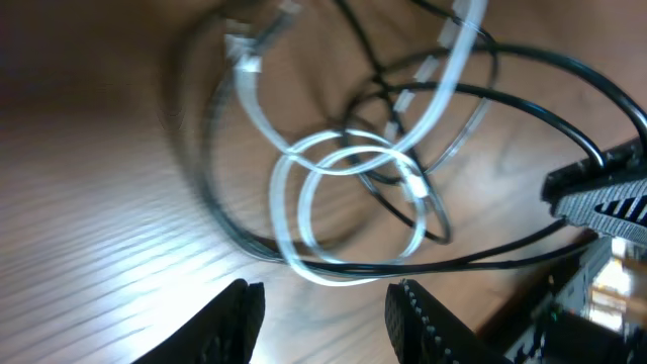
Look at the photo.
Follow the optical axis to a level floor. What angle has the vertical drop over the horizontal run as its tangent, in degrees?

about 57°

